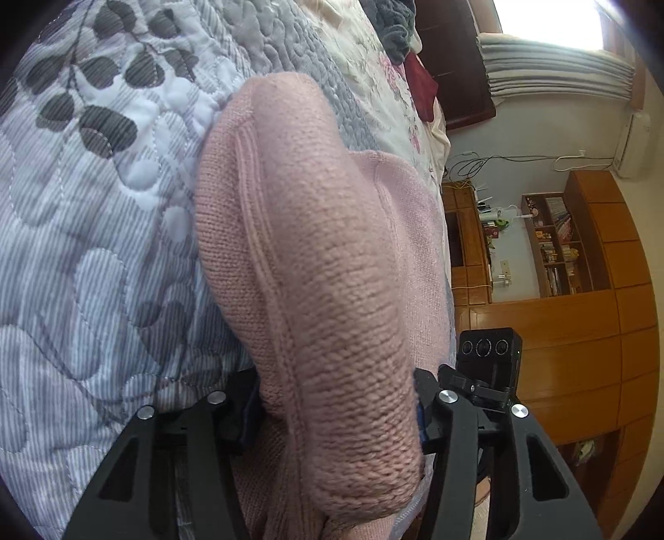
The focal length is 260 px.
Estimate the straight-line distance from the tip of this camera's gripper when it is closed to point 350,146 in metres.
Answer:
0.247

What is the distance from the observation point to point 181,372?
0.077m

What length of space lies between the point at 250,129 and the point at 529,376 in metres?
2.047

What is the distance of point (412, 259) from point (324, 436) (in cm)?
13.1

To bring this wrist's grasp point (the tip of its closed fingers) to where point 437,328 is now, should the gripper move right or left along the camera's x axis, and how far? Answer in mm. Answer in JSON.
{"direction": "right", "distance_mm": 75}

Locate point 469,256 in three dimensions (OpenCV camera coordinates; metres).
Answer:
(1.128, -0.215, 1.872)

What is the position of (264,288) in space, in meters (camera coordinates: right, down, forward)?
(-0.022, 0.002, 0.080)

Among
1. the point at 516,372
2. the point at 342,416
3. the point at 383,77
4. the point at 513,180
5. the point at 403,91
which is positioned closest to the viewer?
the point at 342,416

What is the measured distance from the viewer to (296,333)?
74 millimetres

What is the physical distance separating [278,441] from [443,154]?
4.828 ft

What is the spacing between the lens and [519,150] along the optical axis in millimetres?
1564

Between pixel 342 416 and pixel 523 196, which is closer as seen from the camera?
pixel 342 416

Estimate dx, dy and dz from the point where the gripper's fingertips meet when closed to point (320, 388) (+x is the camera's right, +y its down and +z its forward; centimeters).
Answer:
(-0.3, -0.5, -6.2)

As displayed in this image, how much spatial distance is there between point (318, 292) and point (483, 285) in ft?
6.701

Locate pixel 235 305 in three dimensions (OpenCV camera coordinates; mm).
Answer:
(-34, 8, 85)

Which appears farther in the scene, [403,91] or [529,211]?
[529,211]

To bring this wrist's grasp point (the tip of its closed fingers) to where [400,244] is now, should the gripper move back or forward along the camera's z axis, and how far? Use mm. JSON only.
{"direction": "forward", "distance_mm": 30}

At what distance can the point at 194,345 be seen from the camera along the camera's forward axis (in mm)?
84

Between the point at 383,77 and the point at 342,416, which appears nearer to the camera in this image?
the point at 342,416

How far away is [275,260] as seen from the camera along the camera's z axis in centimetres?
7.8

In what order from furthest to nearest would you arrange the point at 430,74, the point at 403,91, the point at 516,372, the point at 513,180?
the point at 513,180
the point at 430,74
the point at 403,91
the point at 516,372

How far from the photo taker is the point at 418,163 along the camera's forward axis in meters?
0.665

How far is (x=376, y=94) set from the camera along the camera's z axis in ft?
1.382

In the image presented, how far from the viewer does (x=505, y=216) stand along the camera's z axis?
220.5cm

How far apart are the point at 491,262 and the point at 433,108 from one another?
1.789 meters

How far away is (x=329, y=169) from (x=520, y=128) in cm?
234.3

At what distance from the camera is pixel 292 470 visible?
0.074m
